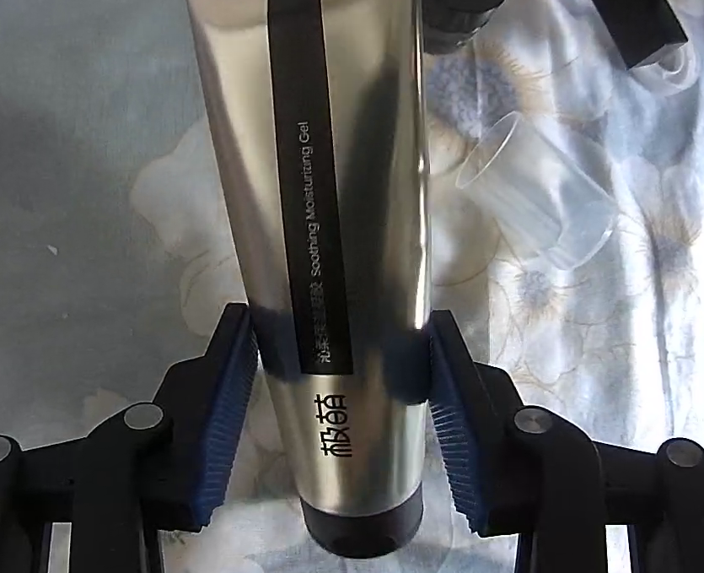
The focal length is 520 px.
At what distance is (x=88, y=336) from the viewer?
0.449 ft

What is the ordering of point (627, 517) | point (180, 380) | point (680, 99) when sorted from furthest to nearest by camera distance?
point (680, 99) > point (180, 380) > point (627, 517)

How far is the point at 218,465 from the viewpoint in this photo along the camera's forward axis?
0.080 meters

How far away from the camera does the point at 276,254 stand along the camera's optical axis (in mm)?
97

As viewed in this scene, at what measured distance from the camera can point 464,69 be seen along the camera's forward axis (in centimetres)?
16.2

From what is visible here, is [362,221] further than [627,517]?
Yes

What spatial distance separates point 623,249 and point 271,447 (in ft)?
0.443

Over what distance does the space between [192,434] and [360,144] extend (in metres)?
0.056

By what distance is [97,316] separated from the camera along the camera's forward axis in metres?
0.138

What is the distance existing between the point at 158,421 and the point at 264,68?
0.062 m

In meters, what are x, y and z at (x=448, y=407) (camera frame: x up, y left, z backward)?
(-0.024, -0.019, -0.098)

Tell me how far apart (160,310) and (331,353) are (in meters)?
0.064

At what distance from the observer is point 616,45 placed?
0.172 metres

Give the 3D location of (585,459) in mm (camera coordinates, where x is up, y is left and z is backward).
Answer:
(-27, -35, -70)

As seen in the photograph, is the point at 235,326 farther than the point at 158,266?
No

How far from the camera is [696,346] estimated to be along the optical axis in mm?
172

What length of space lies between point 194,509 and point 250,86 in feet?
0.225

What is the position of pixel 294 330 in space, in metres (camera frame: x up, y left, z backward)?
(-0.009, 0.011, -0.103)

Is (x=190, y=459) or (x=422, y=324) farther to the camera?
(x=422, y=324)

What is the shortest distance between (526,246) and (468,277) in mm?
22

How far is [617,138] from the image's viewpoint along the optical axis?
0.171 m

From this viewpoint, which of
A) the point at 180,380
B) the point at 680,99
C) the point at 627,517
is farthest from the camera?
the point at 680,99

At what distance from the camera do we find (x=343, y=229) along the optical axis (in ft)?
0.303
